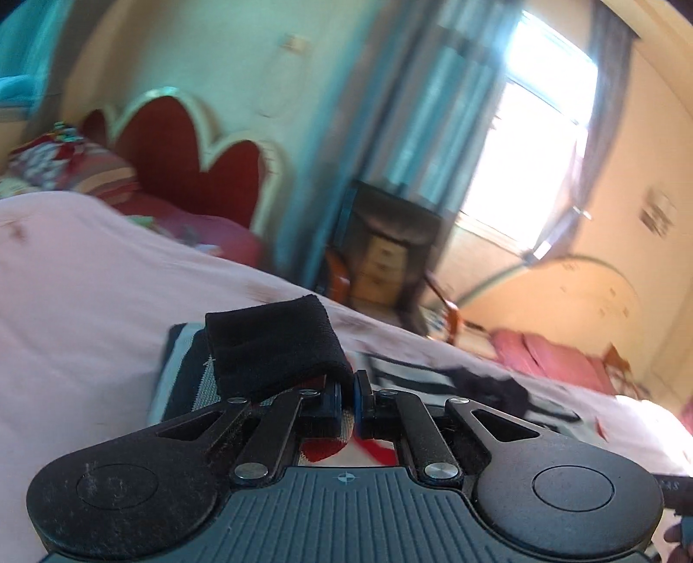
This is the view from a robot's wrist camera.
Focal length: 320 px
viewer distance to the spot at (515, 355) (m)	1.5
nearer of the spot at (590, 183) and the spot at (619, 346)	spot at (590, 183)
point-to-point distance the spot at (515, 355)–the spot at (325, 431) (m)	1.7
depth at the spot at (195, 174) (m)	1.4
the spot at (204, 119) range from camera (m)	1.3
